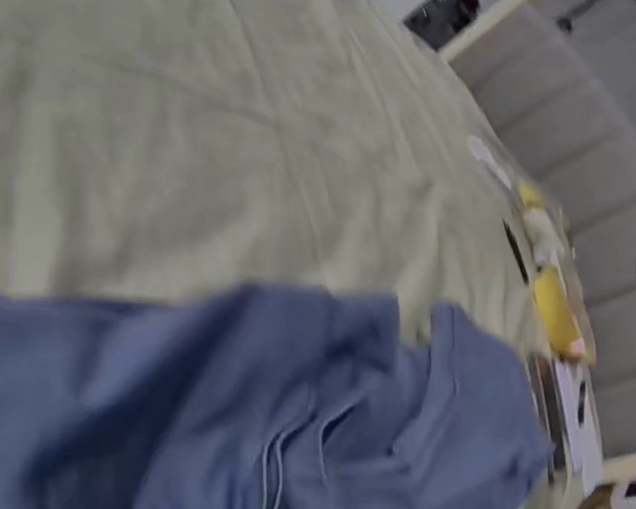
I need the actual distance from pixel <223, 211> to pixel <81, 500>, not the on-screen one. ~149 millimeters
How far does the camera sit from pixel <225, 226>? Approximately 209 millimeters.
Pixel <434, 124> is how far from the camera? It's roughly 649 millimeters from the lens.
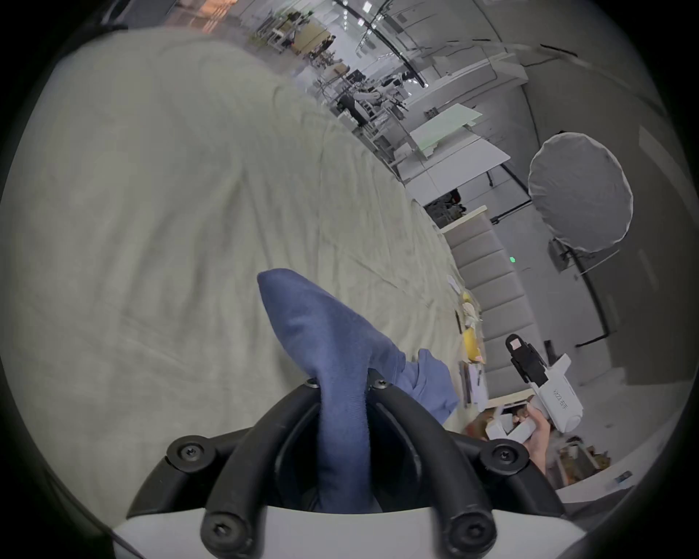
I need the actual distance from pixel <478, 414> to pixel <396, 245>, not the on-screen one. ~733 millimeters
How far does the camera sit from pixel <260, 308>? Approximately 189 millimeters.
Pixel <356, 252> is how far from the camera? It's roughly 365 millimeters from the lens.
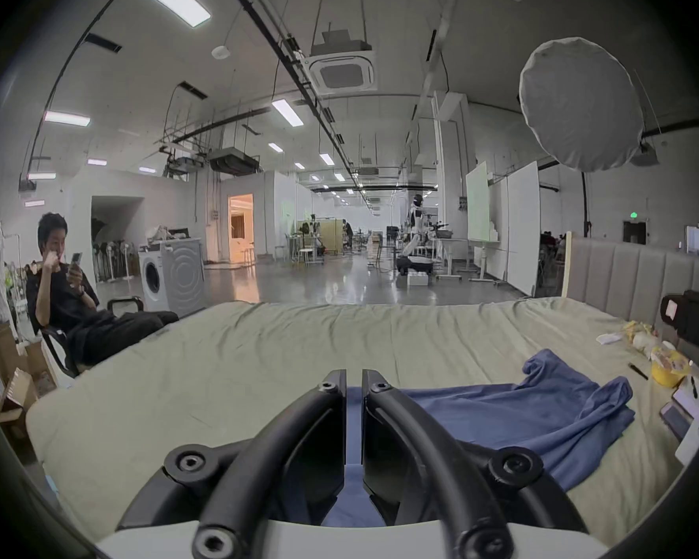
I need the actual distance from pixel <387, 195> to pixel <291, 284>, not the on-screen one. ~4846 millimeters
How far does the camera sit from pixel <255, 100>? Approximately 4313 millimeters.
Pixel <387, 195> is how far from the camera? It's roughly 7114 millimeters from the lens.
